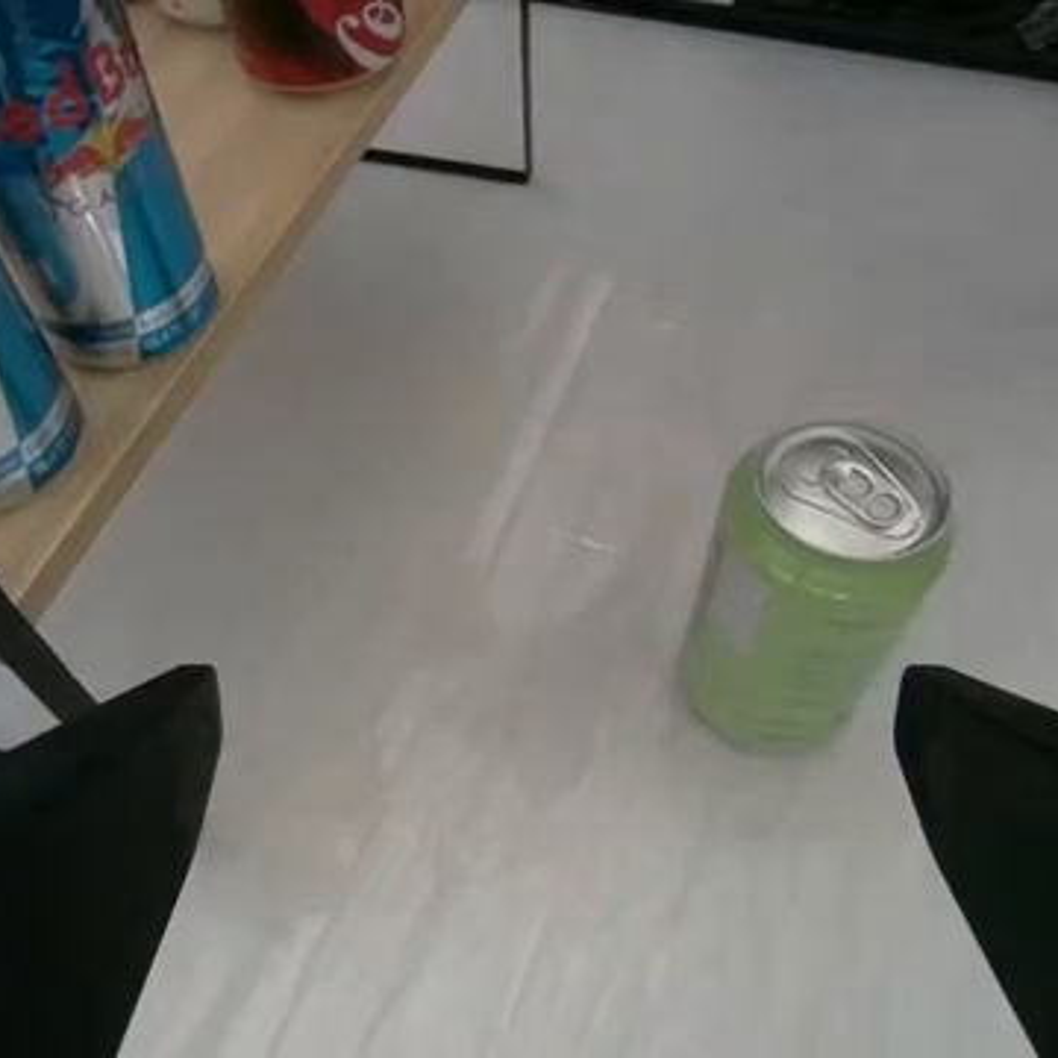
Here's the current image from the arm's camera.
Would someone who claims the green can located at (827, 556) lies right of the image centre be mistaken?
No.
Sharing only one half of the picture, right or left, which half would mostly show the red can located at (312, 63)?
Left.
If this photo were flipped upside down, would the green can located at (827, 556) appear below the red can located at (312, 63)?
No.
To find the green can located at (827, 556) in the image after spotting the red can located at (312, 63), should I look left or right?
Right.
